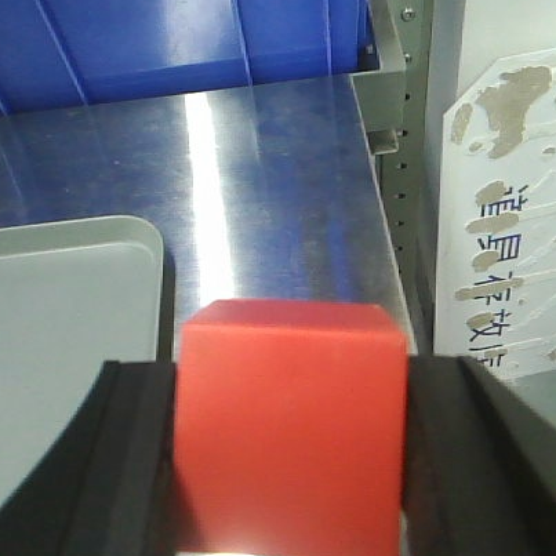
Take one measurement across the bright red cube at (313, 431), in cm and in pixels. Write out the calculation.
Actual size ≈ 3.2 cm
Endpoints: (174, 425), (404, 436)
Size in the image = √((404 − 174)² + (436 − 425)²) = 230 px
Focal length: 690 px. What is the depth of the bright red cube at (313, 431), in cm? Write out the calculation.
Distance from the camera = focal length × actual size ÷ size in the image = 690 × 3.2 ÷ 230 = 9.6 cm
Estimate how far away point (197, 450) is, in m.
0.097
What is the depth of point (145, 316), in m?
0.386
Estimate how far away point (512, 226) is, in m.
0.934
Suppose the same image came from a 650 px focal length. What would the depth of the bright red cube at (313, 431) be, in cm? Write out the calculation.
Distance from the camera = focal length × actual size ÷ size in the image = 650 × 3.2 ÷ 230 = 9.0 cm
